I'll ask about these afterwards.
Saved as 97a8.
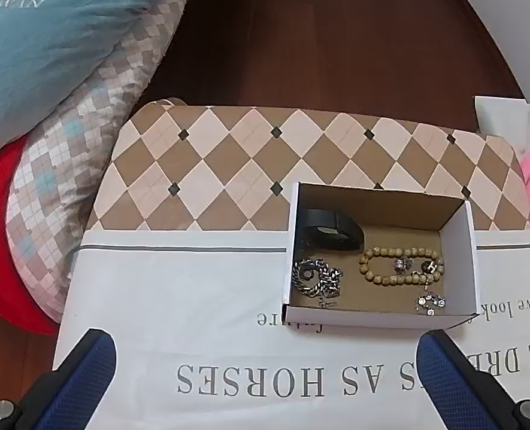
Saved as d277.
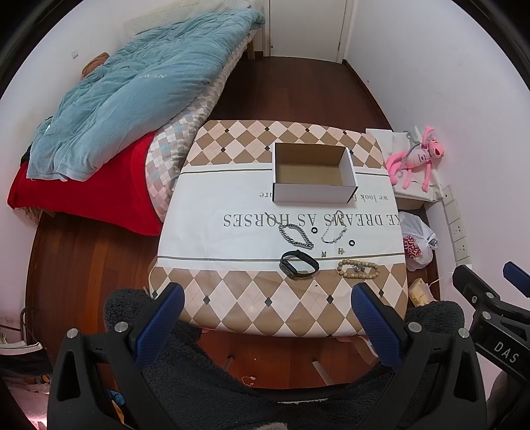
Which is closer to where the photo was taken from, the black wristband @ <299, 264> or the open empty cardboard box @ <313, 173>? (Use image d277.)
The black wristband
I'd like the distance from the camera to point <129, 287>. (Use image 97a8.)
Roughly 37.3 cm
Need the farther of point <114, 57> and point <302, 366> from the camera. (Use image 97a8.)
Point <114, 57>
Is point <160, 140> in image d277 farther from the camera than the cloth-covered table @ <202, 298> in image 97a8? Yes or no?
Yes
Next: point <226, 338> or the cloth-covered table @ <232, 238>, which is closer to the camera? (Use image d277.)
The cloth-covered table @ <232, 238>
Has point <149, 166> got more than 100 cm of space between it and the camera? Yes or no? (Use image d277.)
No
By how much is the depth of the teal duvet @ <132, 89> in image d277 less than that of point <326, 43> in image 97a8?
81.0 cm
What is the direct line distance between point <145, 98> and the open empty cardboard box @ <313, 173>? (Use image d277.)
Roughly 53.2 cm
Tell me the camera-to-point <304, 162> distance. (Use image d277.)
Roughly 49.5 cm
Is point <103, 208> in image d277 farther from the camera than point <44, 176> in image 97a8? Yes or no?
Yes
